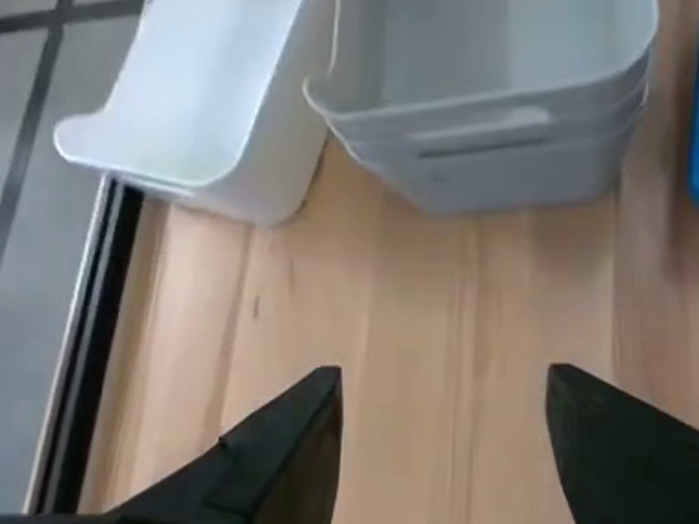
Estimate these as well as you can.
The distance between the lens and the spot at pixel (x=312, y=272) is 367 mm.
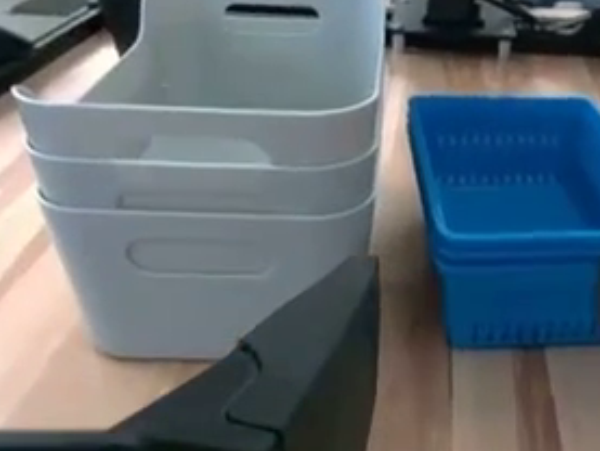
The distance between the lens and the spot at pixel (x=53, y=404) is 316 mm.
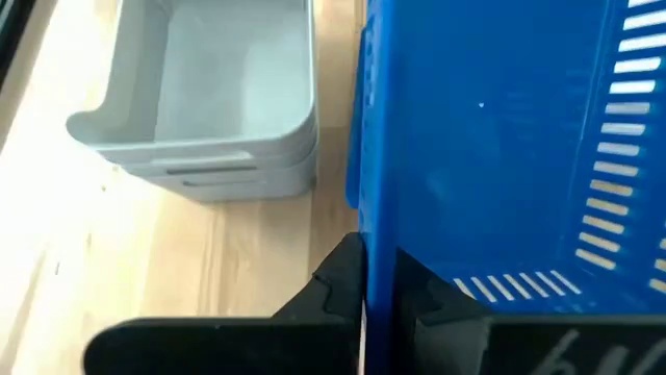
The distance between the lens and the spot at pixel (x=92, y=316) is 264 mm.
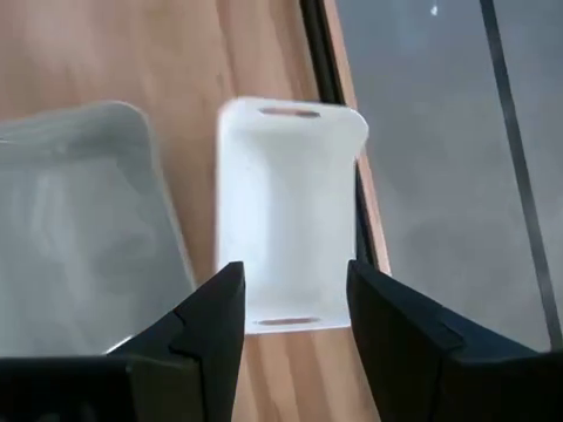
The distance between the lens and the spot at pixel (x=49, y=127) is 257 mm.
